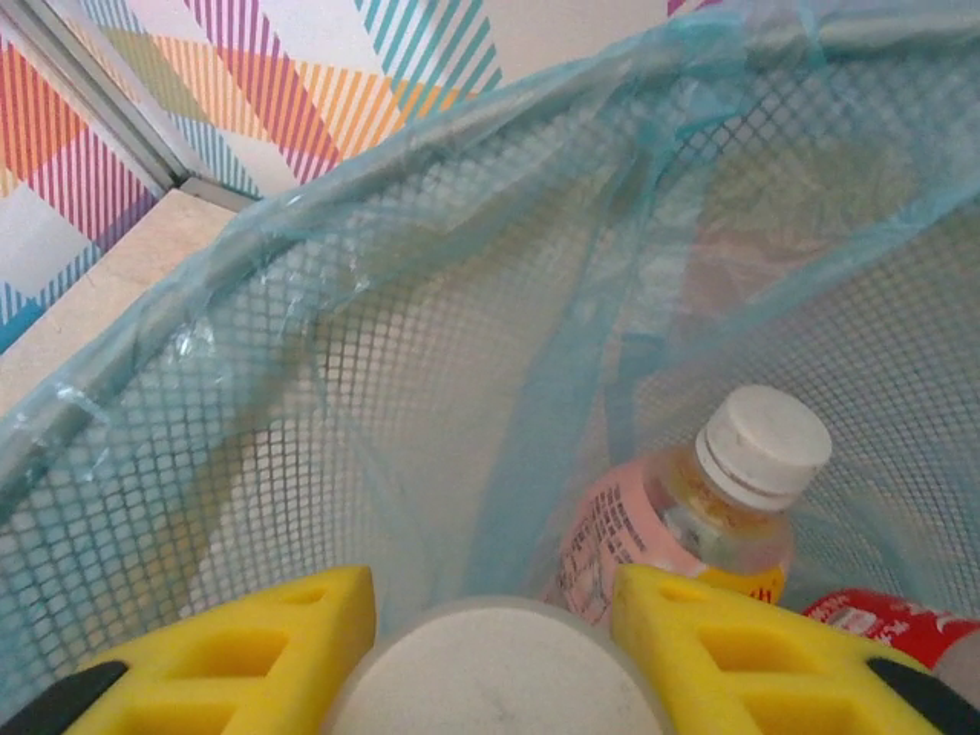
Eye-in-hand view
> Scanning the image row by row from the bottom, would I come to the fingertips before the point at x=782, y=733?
no
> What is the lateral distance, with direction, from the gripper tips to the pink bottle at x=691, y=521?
5.8cm right
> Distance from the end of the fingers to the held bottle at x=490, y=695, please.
2.9cm
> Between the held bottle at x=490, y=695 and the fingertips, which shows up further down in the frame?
the held bottle at x=490, y=695
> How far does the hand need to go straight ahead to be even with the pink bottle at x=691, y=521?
6.8cm
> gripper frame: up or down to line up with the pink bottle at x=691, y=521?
down
